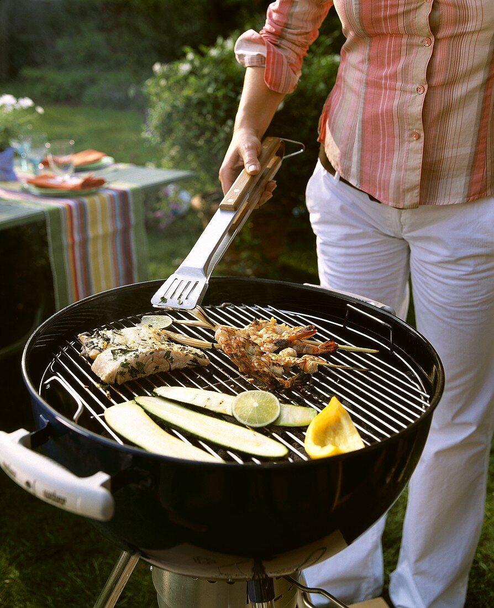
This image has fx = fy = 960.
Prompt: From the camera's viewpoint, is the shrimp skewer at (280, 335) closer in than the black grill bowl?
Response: No.

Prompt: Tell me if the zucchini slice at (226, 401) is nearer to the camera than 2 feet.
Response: No.

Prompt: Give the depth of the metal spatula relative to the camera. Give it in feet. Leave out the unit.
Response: 4.5

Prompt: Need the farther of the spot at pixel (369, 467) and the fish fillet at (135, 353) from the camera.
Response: fish fillet at (135, 353)

